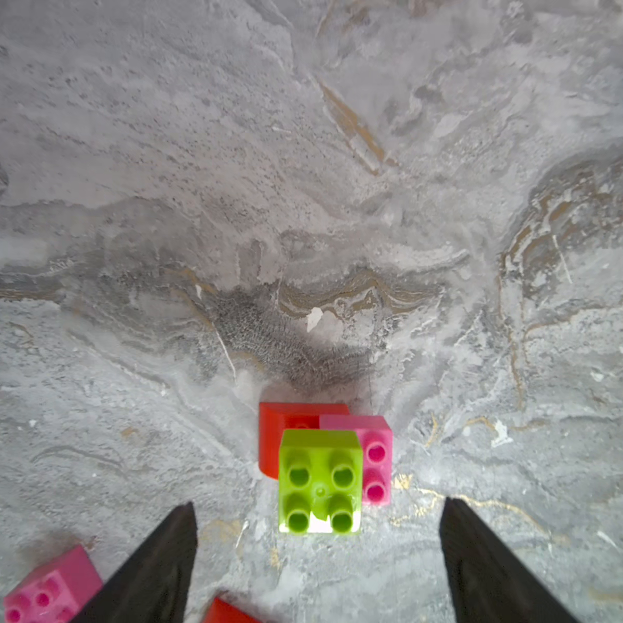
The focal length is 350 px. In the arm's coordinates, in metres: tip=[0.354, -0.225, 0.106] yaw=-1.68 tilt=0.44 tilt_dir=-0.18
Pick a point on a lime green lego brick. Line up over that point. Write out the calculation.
Lime green lego brick: pixel (319, 455)
Spot straight below the gripper: (316, 458)
Gap right in the picture ≈ 0.002 m
Gap up in the picture ≈ 0.001 m
Picture right, in the arm's axes = (cos(yaw), sin(yaw)) = (cos(-1.68), sin(-1.68)) = (-0.109, -0.994)
Picture up, in the arm's axes = (-sin(yaw), cos(yaw)) = (0.994, -0.109)
Move = gap right × picture right + gap up × picture up = 0.002 × (-0.109, -0.994) + 0.001 × (0.994, -0.109) = (0.001, -0.002) m
Target = tip + move = (0.354, -0.225) + (0.001, -0.002) = (0.355, -0.227) m
Distance to move = √(0.001² + (-0.002)²) = 0.002 m
Lined up already (within 0.02 m)? 0.002 < 0.02, so yes
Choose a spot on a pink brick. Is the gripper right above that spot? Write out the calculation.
Pink brick: pixel (53, 593)
Spot straight below the gripper: (316, 458)
Gap right in the picture ≈ -0.128 m
Gap up in the picture ≈ -0.075 m
Picture right, in the arm's axes = (cos(yaw), sin(yaw)) = (cos(-1.68), sin(-1.68)) = (-0.109, -0.994)
Picture up, in the arm's axes = (-sin(yaw), cos(yaw)) = (0.994, -0.109)
Move = gap right × picture right + gap up × picture up = -0.128 × (-0.109, -0.994) + (-0.075) × (0.994, -0.109) = (-0.061, 0.135) m
Target = tip + move = (0.354, -0.225) + (-0.061, 0.135) = (0.293, -0.090) m
Distance to move = √((-0.061)² + 0.135²) = 0.148 m
Lined up (within 0.02 m)? 0.148 ≥ 0.02, so no
